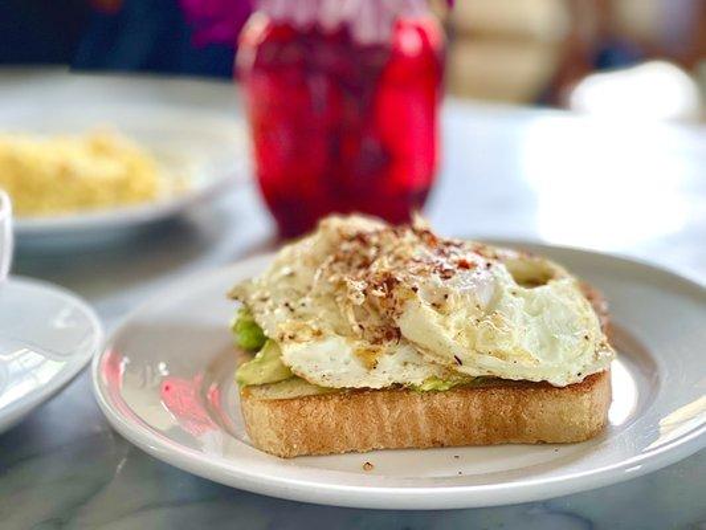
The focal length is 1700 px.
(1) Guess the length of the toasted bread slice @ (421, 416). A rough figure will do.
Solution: 118 millimeters
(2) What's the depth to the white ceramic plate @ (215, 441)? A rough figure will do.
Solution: 547 millimeters
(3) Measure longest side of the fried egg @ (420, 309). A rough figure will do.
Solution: 122 millimeters
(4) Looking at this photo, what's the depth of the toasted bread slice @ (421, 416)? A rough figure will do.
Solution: 552 millimeters
